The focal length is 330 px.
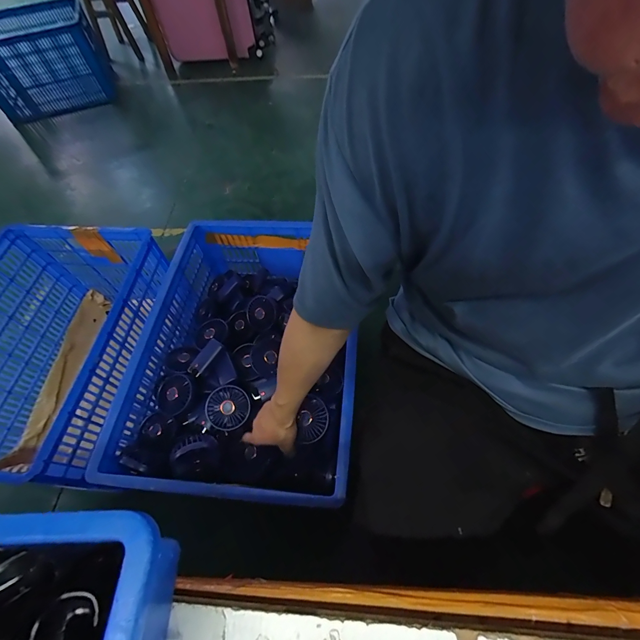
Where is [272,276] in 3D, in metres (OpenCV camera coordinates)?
(-0.155, -0.141, 1.082)

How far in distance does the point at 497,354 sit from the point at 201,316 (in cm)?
79.2

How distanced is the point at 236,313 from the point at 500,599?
2.624ft

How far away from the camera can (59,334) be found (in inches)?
47.57

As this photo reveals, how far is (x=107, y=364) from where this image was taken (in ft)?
2.74

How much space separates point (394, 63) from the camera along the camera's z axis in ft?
0.61

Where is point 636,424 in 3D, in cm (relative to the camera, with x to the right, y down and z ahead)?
(33.8, 11.2, 35.3)

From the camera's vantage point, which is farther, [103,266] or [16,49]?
[16,49]

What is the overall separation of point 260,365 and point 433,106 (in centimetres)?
63.5

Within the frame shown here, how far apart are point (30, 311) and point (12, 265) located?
164 mm

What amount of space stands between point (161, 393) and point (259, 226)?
50.1cm

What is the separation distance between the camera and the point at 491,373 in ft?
1.23

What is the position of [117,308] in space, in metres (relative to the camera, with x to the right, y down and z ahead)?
(-0.501, -0.030, 0.819)

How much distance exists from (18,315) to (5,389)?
0.23 metres

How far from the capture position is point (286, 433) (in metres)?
0.57

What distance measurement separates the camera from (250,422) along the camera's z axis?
0.69 meters

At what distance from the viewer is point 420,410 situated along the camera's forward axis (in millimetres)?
404

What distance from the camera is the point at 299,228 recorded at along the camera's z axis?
0.91 metres

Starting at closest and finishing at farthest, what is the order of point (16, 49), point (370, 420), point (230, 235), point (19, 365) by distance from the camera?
1. point (370, 420)
2. point (230, 235)
3. point (19, 365)
4. point (16, 49)

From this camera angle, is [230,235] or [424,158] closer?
[424,158]

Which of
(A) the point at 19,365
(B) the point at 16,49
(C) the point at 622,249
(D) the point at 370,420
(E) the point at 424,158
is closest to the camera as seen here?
(E) the point at 424,158

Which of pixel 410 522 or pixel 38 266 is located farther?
pixel 38 266

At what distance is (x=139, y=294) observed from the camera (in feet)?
3.16
